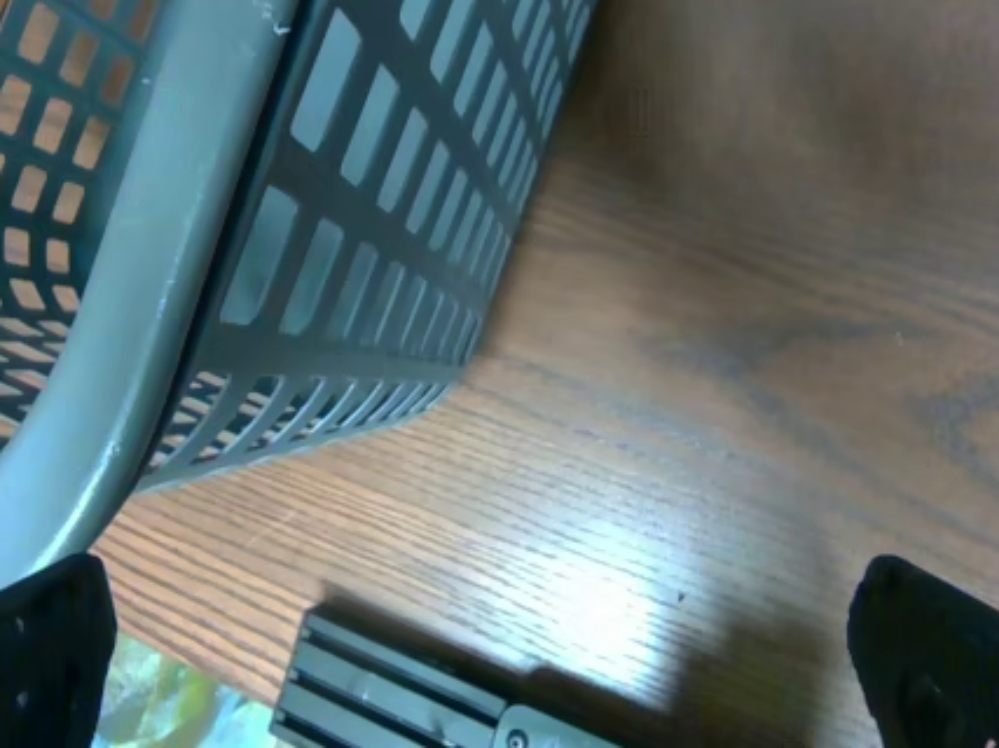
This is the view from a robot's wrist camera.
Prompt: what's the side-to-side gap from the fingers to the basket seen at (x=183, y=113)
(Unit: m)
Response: 0.040 meters to the left.

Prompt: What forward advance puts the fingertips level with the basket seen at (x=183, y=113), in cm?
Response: 3.5 centimeters.

